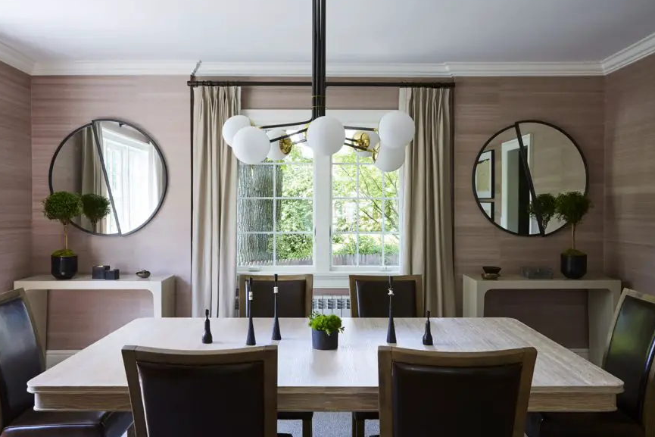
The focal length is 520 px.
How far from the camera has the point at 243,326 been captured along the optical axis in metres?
2.67

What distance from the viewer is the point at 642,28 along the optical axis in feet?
11.2

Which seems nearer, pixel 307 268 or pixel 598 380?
pixel 598 380

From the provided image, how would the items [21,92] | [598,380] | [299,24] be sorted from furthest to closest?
[21,92]
[299,24]
[598,380]

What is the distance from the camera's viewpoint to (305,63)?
4179 millimetres

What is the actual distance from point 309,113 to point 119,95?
1.57 meters

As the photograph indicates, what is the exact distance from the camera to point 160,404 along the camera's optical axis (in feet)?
4.98

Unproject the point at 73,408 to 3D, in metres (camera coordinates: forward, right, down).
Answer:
(1.79, -0.88, 0.66)

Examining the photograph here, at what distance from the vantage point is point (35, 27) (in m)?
3.37

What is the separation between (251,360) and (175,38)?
9.23ft

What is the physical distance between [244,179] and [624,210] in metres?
3.03

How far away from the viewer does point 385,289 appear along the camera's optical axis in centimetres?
316

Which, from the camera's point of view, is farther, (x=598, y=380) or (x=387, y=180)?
(x=387, y=180)

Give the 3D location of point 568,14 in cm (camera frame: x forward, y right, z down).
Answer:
(317, 148, -126)

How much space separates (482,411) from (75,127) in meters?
3.93

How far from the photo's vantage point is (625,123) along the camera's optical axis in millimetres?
4001

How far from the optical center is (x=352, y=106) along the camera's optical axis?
4254mm

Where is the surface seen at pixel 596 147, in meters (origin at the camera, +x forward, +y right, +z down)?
(4.26, 2.22, -0.59)

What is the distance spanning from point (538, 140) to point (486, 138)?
0.42 meters

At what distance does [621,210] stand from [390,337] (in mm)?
2700

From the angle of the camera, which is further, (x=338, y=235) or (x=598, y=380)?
(x=338, y=235)

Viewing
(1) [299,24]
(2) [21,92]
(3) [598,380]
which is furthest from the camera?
(2) [21,92]

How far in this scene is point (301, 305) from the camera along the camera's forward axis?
3.15 meters
